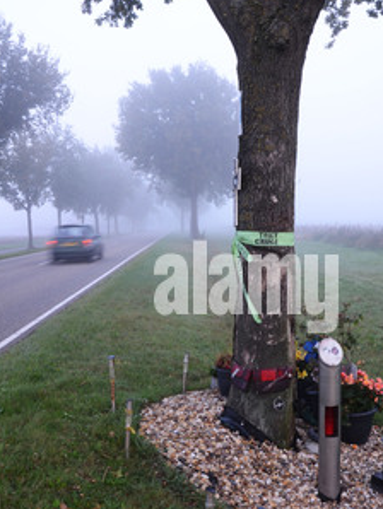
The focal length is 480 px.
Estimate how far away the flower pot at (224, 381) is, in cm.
524.2
